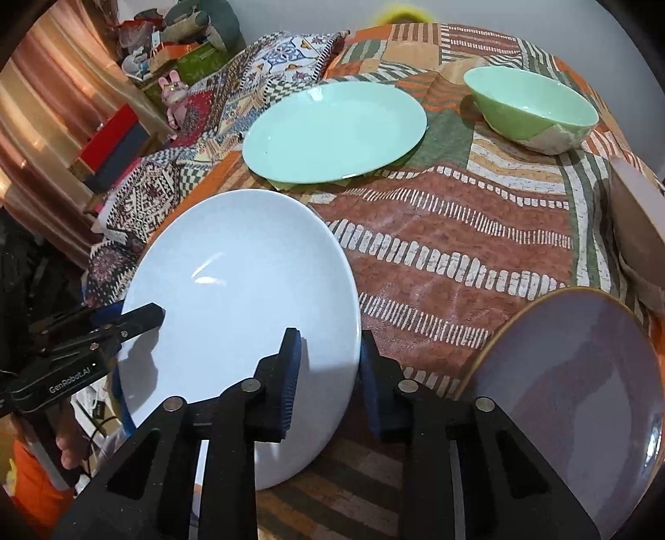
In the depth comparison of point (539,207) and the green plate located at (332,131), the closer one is point (539,207).
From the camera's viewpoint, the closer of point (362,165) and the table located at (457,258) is the table located at (457,258).
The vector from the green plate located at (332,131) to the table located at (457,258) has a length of 0.178 m.
